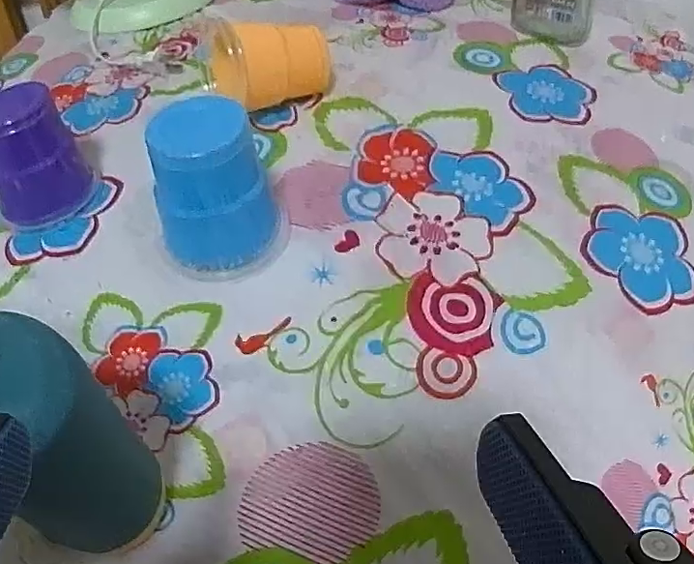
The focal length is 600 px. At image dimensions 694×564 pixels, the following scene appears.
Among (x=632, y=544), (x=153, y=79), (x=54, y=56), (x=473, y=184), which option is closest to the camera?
(x=632, y=544)

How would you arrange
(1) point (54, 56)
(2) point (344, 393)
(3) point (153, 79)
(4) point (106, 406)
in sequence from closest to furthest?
(4) point (106, 406) < (2) point (344, 393) < (3) point (153, 79) < (1) point (54, 56)

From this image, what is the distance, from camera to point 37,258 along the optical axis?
0.329 m

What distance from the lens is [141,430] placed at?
0.257 metres

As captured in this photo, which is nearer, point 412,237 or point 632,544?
point 632,544

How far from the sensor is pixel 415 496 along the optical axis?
0.781ft

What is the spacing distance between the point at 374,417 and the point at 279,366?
0.052m

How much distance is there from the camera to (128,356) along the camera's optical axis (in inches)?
11.18

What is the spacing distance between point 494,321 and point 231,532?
0.529ft

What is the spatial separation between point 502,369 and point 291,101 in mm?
260

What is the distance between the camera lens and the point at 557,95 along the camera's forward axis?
434mm

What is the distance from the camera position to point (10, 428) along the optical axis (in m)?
0.098

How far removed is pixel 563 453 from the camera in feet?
0.813

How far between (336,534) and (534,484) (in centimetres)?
15.2

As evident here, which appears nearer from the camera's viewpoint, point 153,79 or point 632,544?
point 632,544

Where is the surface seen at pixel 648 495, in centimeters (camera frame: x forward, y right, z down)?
(23.1, 13.8, 9.5)

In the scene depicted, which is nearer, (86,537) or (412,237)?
(86,537)

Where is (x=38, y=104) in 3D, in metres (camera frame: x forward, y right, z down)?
(0.303, -0.178, -0.104)

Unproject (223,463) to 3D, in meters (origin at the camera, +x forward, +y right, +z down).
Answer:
(0.248, -0.052, 0.080)

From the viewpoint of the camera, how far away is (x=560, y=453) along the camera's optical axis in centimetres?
24.8

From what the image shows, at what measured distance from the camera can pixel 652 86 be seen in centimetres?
44.9

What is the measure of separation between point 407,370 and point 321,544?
0.092 m

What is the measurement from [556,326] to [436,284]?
67 millimetres
